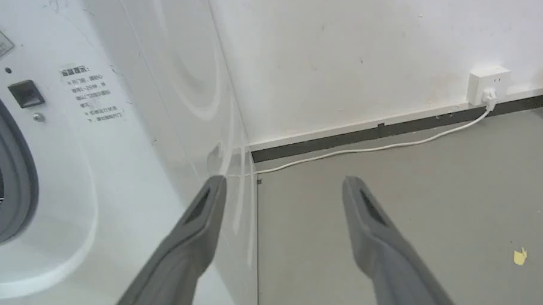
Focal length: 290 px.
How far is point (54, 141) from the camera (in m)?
0.279
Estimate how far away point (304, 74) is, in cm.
78.2
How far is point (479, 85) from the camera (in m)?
0.789
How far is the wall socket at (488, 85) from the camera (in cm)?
78.3
